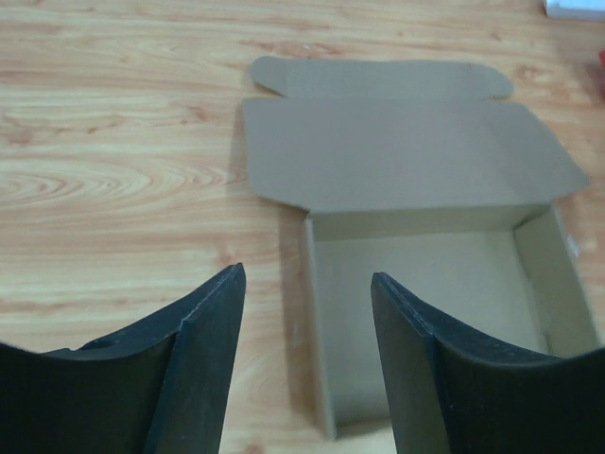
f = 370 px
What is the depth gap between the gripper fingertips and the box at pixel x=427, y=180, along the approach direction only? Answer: About 0.202 meters.
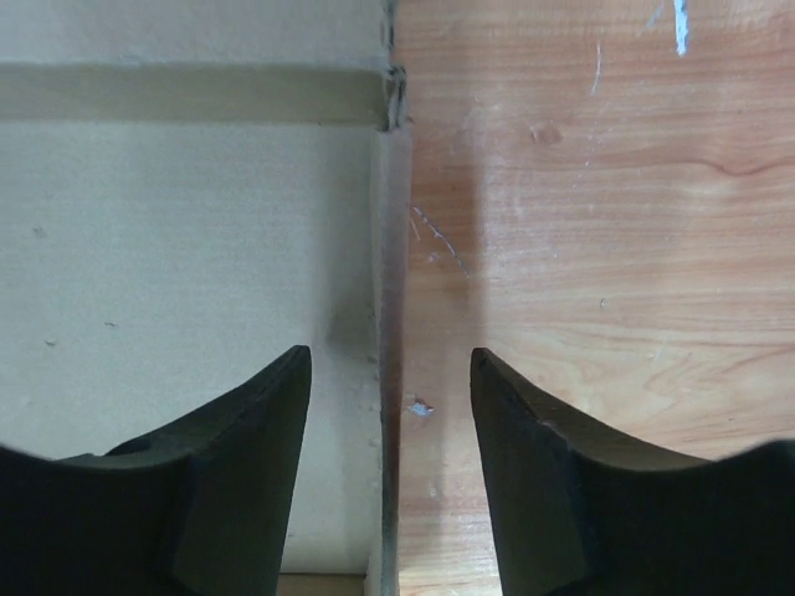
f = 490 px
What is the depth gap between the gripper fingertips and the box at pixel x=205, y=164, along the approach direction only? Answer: About 0.041 meters.
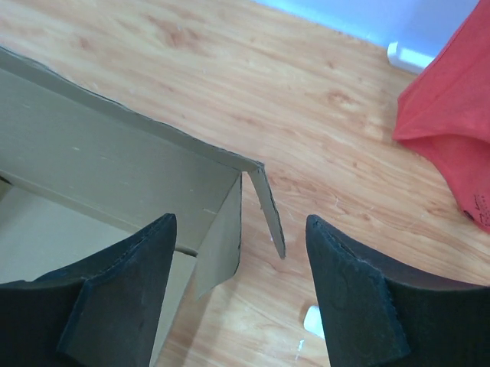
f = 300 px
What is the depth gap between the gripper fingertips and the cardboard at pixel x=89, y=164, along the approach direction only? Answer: About 0.092 meters.
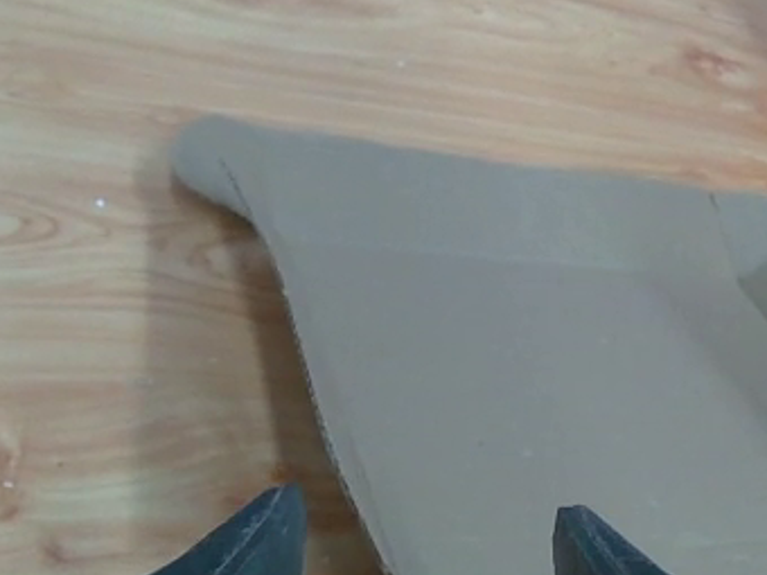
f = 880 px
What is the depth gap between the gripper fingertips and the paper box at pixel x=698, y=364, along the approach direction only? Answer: About 0.197 meters.
